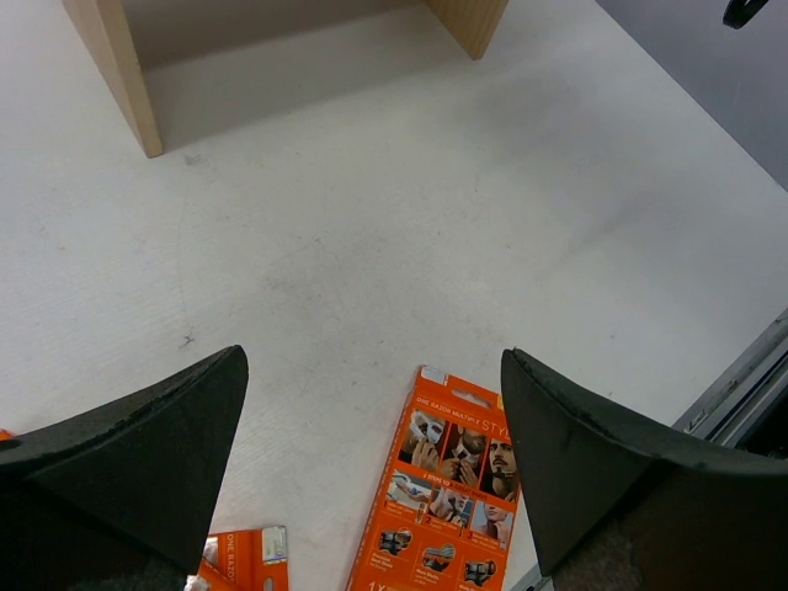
(1) Does the orange pack at (445, 507) appear on the left or right relative to the tool tip?
Solution: right
(2) How far to go forward till I'm level with the orange pack at (445, 507)? Round it. Don't use digits.
Solution: two centimetres
